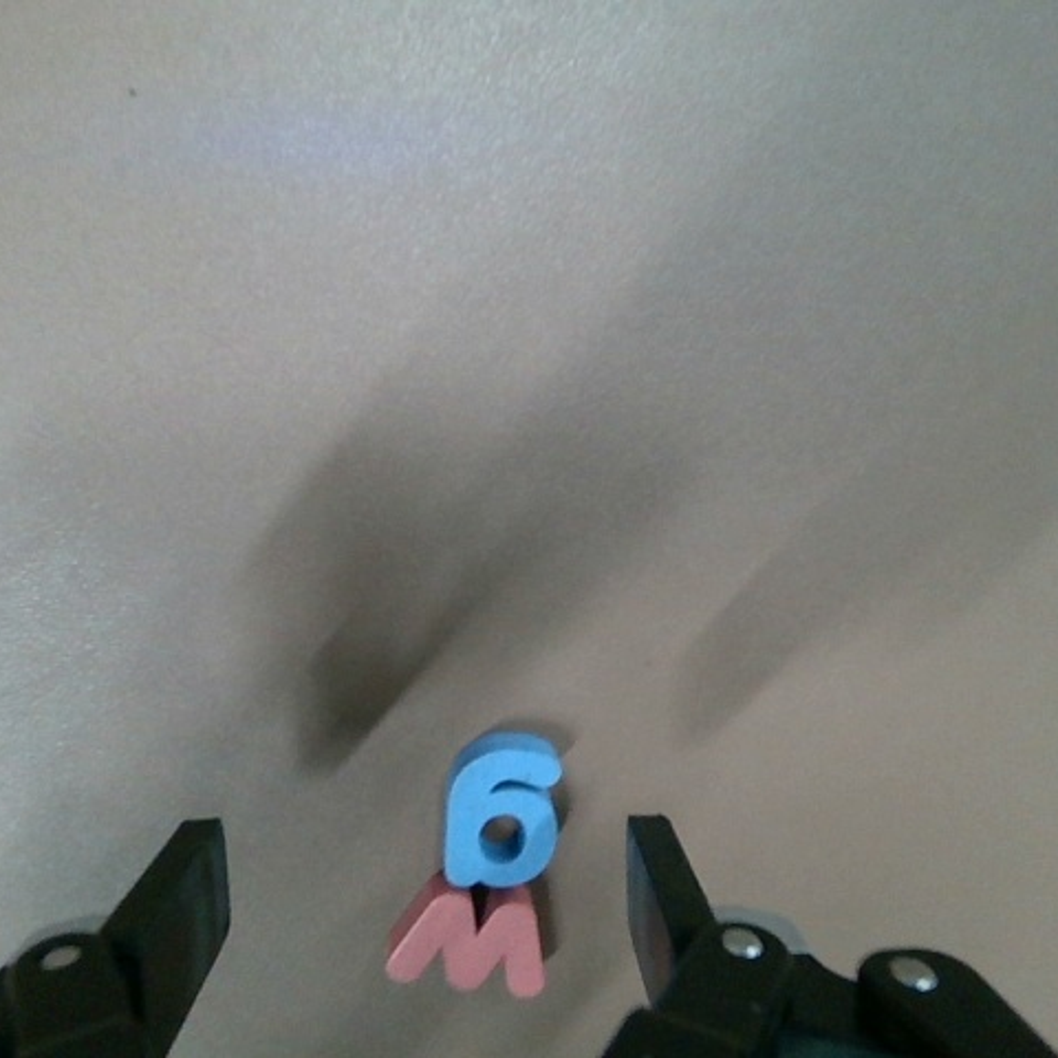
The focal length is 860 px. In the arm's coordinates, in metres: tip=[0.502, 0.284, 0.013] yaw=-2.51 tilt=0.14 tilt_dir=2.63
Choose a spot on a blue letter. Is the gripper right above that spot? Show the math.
Blue letter: at (503, 810)
Going straight down, the gripper lands at: (426, 788)
Gap right in the image ≈ 0.016 m
Gap up in the image ≈ -0.002 m
Image right, in the arm's axes = (cos(yaw), sin(yaw)) = (cos(-2.51), sin(-2.51)) = (-0.807, -0.590)
Image up, in the arm's axes = (-sin(yaw), cos(yaw)) = (0.590, -0.807)
Move = gap right × image right + gap up × image up = 0.016 × (-0.807, -0.590) + (-0.002) × (0.590, -0.807) = (-0.014, -0.008) m
Goal = tip + move = (0.502, 0.284) + (-0.014, -0.008) = (0.488, 0.276) m
Distance to move = √((-0.014)² + (-0.008)²) = 0.016 m
Lined up (within 0.02 m)? 0.016 < 0.02, so yes
